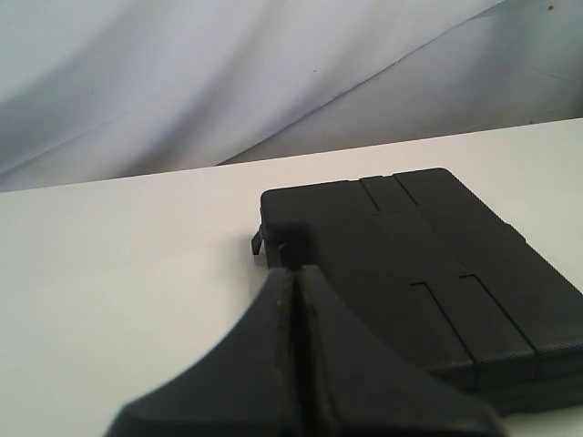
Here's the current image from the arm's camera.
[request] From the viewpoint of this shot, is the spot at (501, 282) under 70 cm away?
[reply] Yes.
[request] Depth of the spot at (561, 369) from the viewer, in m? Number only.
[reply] 0.273
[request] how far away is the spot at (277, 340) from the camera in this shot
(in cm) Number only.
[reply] 8.0
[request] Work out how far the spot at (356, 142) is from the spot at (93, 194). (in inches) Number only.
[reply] 22.4
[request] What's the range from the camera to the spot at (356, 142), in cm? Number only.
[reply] 99.9
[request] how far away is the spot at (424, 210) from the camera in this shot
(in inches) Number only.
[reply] 16.5
